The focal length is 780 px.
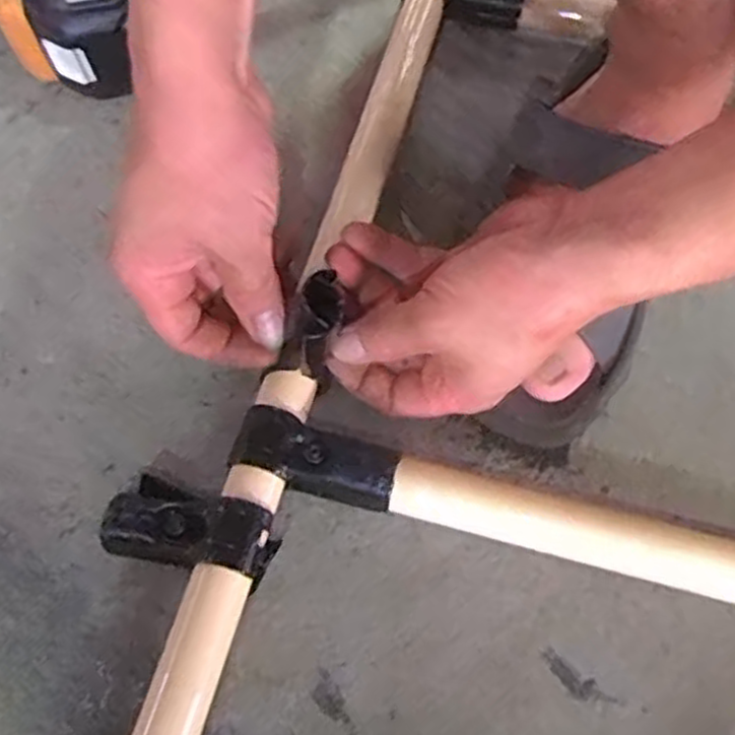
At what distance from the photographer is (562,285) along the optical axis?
12.43 inches

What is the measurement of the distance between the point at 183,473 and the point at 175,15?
0.728 ft

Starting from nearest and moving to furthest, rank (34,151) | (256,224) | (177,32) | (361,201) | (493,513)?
(177,32) → (256,224) → (493,513) → (361,201) → (34,151)

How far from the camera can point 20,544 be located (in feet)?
1.297

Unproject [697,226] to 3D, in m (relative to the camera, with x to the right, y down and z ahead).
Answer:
(0.126, -0.054, 0.297)

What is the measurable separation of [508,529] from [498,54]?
342mm

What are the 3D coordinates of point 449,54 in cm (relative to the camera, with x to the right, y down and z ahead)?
(5.7, -21.9, 54.6)

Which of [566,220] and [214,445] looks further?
[214,445]

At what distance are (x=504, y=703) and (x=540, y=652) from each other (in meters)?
0.029

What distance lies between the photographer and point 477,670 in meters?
0.363

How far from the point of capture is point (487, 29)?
54.6cm

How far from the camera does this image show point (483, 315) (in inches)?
12.79

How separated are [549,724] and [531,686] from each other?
17 millimetres

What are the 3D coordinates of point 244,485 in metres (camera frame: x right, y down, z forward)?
(-0.059, 0.057, 0.374)

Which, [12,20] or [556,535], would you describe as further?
[12,20]

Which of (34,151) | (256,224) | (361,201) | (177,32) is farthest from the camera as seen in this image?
(34,151)

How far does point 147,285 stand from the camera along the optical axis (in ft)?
1.140

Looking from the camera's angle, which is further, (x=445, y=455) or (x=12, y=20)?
(x=12, y=20)

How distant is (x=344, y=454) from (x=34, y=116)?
0.330 m

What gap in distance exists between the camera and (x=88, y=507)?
0.404m

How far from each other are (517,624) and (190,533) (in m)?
0.161

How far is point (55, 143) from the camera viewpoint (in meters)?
0.506

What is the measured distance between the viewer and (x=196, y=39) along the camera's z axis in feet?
0.982
